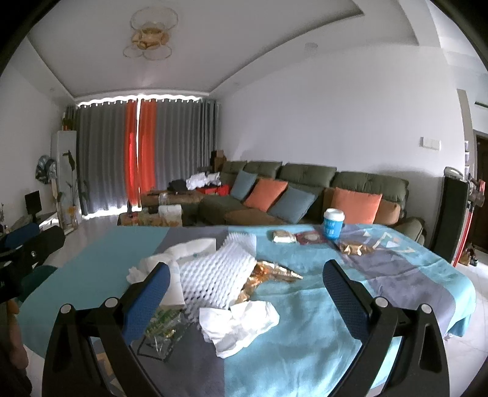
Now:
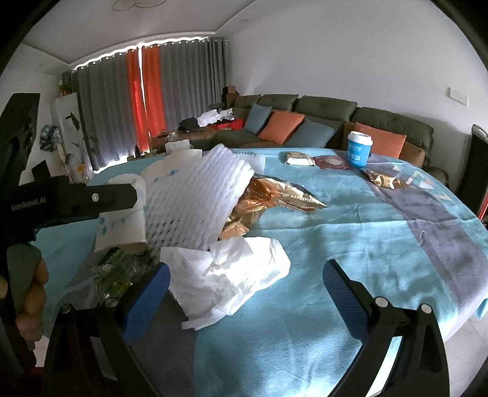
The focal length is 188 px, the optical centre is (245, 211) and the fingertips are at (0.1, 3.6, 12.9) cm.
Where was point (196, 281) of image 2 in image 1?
[222, 328]
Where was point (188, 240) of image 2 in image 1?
[214, 303]
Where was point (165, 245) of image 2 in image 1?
[197, 306]
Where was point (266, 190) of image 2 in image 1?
[260, 269]
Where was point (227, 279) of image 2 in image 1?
[241, 327]
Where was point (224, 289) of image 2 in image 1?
[238, 333]
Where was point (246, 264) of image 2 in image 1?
[251, 318]
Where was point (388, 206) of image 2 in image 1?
[353, 271]
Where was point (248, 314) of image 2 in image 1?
[255, 347]
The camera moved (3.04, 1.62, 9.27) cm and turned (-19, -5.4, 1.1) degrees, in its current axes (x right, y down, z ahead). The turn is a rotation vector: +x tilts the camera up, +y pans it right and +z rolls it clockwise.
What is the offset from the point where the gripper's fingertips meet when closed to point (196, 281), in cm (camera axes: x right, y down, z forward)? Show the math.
Match in image 1: (222, 328)
Lens distortion: large, but it has little effect on this depth
Corrected for the turn = (222, 328) rotated by (19, 5.4, -1.1) degrees = (243, 254)
Disparity in x = 243 - 196 = 47 px
Pixels from centre = 243 - 245 = -2 px
Depth = (focal length · move right - pixels from centre · move ahead) / disparity = (188 · 3.04 - (-2) · 9.27) / 47 = (571.52 - (-18.54)) / 47 = 590.06 / 47 = 12.6 cm
Right of the camera ≈ -3.5 cm
Down from the camera ≈ 5.0 cm
From the fingertips = (right, down, depth) - fingertips = (-3.5, 5.0, 12.6) - (0.1, 3.6, 12.9) = (-3.6, 1.4, -0.3) cm
Is that point where the fingertips would close? maybe
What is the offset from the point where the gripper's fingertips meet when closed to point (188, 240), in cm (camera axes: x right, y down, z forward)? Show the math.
Match in image 1: (214, 303)
Lens distortion: small
Corrected for the turn = (214, 303) rotated by (19, 5.4, -1.1) degrees = (235, 234)
Disparity in x = 235 - 188 = 47 px
Pixels from centre = 235 - 245 = -10 px
Depth = (focal length · move right - pixels from centre · move ahead) / disparity = (188 · 3.04 - (-10) · 9.27) / 47 = (571.52 - (-92.7)) / 47 = 664.22 / 47 = 14.1 cm
Right of the camera ≈ -4.5 cm
Down from the camera ≈ 2.3 cm
From the fingertips = (right, down, depth) - fingertips = (-4.5, 2.3, 14.1) - (0.1, 3.6, 12.9) = (-4.6, -1.3, 1.2) cm
Is that point where the fingertips would close? no
